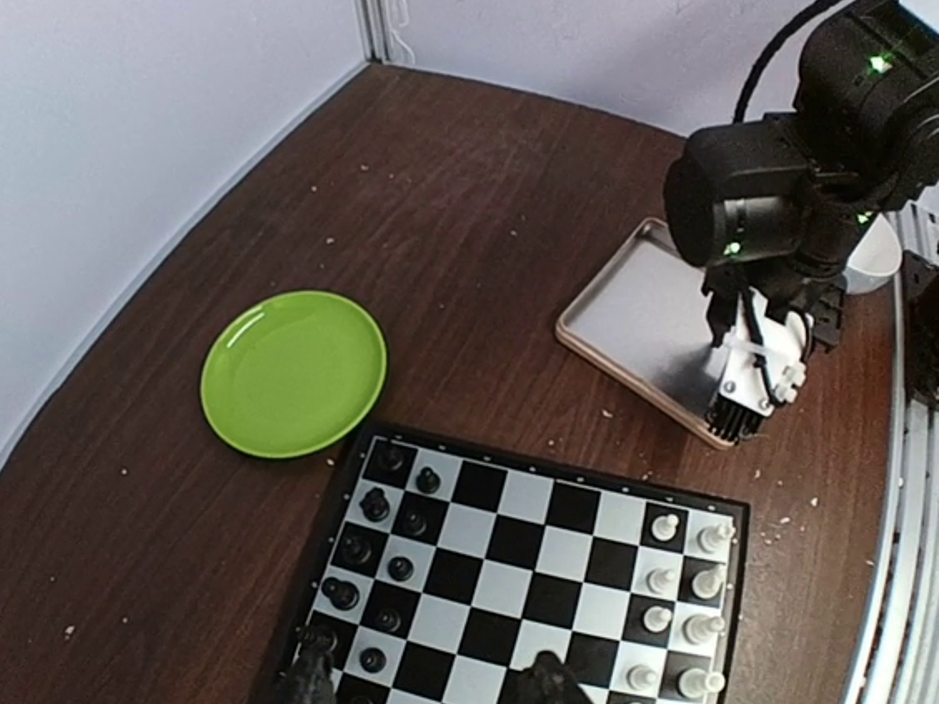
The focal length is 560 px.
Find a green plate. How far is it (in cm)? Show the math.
Pixel: (293, 371)
Edge pixels: (227, 441), (360, 308)
Span in the image = √((360 − 227)² + (441 − 308)²) = 188 px
Actual span ≈ 14.9 cm
Distance = focal length × actual span ÷ span in the image = 560 × 14.9 ÷ 188 = 44.4 cm
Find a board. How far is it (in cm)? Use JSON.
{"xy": [530, 555], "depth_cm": 34.0}
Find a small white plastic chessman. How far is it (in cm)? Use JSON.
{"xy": [696, 683], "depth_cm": 28.0}
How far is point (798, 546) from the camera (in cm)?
33.1
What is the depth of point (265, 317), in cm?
45.8
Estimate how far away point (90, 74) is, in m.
0.391
